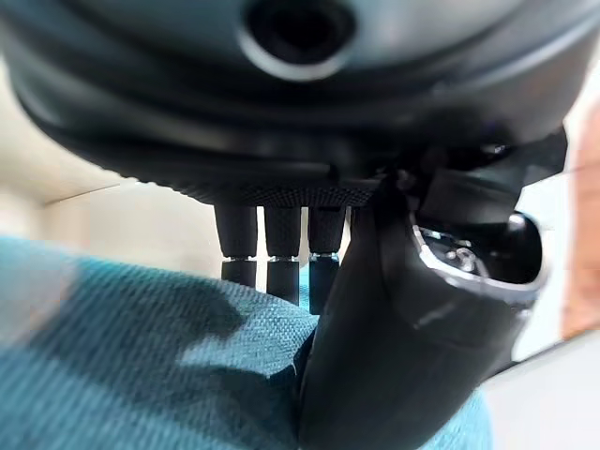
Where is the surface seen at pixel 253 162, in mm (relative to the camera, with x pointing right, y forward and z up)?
(-13, 62, 16)

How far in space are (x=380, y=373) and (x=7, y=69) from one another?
9.6 cm

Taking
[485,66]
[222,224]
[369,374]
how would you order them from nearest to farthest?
[485,66], [369,374], [222,224]

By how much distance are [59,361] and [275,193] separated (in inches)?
2.40

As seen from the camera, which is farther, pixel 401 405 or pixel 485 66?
pixel 401 405

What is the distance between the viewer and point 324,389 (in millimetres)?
82

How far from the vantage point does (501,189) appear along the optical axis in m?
0.061

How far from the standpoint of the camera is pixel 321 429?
84mm

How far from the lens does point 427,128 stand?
5.5 centimetres

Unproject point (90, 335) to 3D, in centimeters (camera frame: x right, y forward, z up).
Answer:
(-5.2, 6.6, -2.3)

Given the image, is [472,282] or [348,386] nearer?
[472,282]

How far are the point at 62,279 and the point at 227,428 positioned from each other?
5.5cm

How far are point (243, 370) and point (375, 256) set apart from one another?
0.053 m

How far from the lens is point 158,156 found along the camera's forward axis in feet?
0.202

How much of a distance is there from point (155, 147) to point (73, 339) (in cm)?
4.7

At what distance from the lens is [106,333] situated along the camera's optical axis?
0.068 meters

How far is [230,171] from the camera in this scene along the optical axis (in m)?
0.064

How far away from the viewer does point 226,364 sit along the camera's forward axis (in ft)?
0.268

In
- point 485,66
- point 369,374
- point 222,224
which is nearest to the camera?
point 485,66

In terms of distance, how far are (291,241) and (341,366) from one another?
7.5cm

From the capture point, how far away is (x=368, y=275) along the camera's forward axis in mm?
65

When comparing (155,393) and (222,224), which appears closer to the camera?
(155,393)

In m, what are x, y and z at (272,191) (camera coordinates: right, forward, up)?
(-0.011, 0.078, 0.012)
